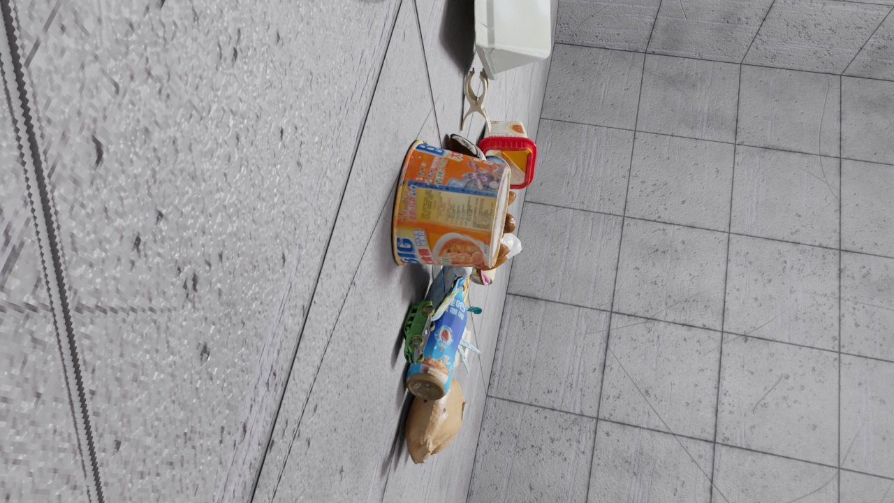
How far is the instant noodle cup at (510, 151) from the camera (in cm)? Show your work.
Opposite edges: (491, 124), (533, 178)
True span ≈ 13.9 cm
Span in the image = √((533 − 491)² + (178 − 124)²) = 68 px
Focal length ≈ 640 px
Distance = focal length × true span / span in the image = 640 × 13.9 / 68 = 130.8 cm
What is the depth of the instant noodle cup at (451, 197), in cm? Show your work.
Opposite edges: (446, 149), (446, 266)
True span ≈ 13.8 cm
Span in the image = 266 − 149 = 117 px
Distance = focal length × true span / span in the image = 640 × 13.8 / 117 = 75.5 cm
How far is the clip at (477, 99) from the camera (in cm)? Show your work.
Opposite edges: (487, 75), (486, 129)
True span ≈ 8.7 cm
Span in the image = √((487 − 486)² + (129 − 75)²) = 54 px
Distance = focal length × true span / span in the image = 640 × 8.7 / 54 = 103.1 cm
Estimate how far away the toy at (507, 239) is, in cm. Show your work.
Opposite edges: (515, 192), (473, 282)
True span ≈ 20.3 cm
Span in the image = √((515 − 473)² + (282 − 192)²) = 99 px
Distance = focal length × true span / span in the image = 640 × 20.3 / 99 = 131.2 cm
